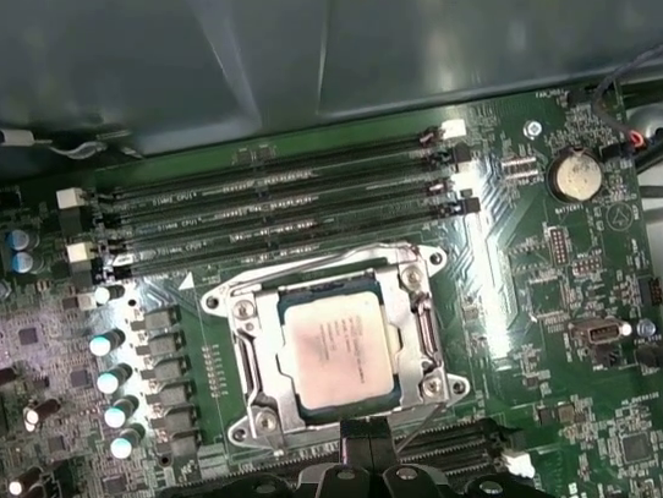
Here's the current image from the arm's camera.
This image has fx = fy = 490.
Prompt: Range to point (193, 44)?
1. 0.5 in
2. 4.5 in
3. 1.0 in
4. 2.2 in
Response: 2.

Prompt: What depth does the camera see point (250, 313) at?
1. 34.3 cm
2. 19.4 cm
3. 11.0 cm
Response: 2.

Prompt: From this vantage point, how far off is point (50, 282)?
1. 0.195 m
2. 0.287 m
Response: 1.

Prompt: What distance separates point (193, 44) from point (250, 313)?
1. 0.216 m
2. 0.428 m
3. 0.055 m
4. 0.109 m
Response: 4.

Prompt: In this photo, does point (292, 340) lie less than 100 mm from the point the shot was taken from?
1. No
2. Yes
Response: 1.

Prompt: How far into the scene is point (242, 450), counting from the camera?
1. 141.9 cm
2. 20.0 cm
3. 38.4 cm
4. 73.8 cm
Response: 2.

